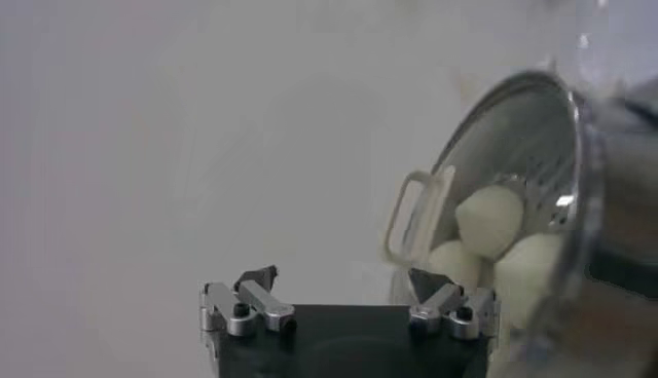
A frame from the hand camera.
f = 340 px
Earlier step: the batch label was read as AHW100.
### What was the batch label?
The batch label was AHW100.

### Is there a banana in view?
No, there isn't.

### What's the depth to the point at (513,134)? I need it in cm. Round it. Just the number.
35

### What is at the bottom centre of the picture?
It is a black robot gripper with metal jaws.

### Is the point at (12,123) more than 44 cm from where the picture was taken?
yes

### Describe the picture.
A gripper is over a pale surface, beside a tilted metal container with holes, a light-coloured handle and several pale rounded items inside.

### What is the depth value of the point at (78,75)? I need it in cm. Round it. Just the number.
62

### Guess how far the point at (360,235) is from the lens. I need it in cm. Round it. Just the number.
64

